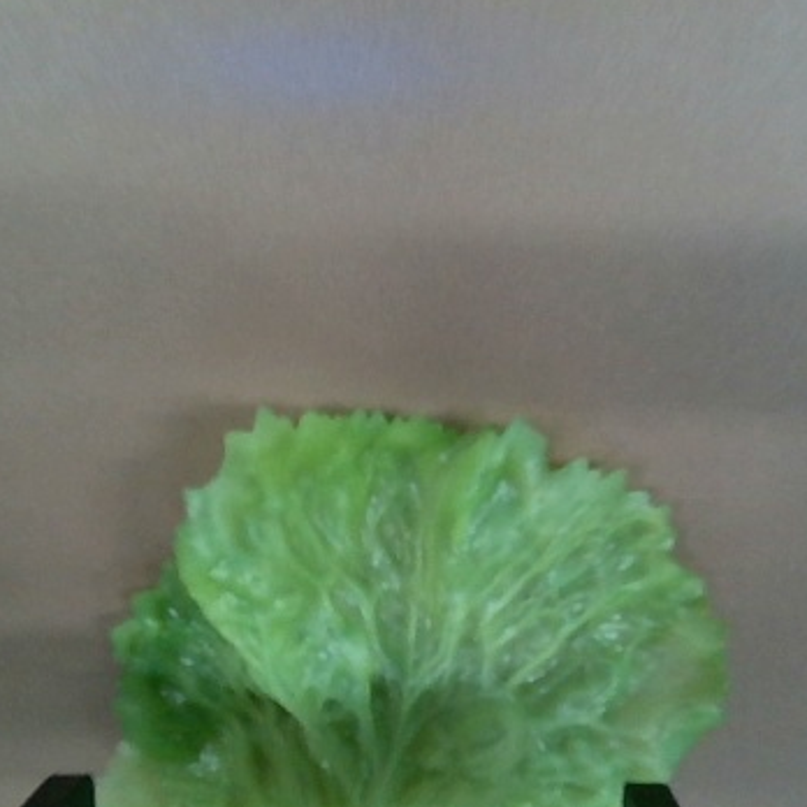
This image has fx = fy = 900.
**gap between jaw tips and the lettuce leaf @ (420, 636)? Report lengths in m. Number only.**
0.032

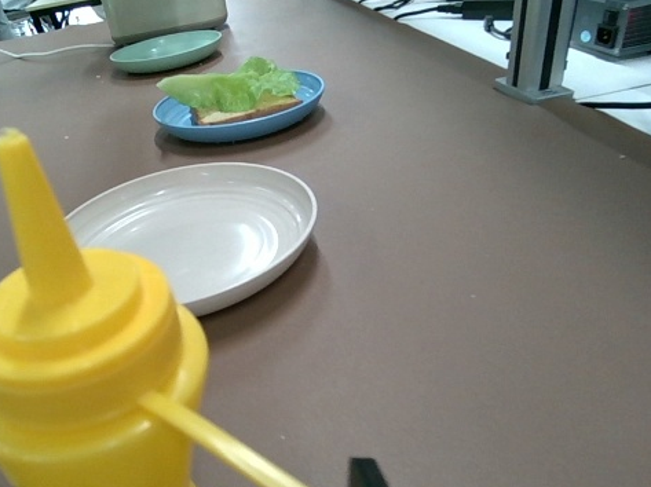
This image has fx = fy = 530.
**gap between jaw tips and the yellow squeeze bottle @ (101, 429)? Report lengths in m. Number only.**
0.079

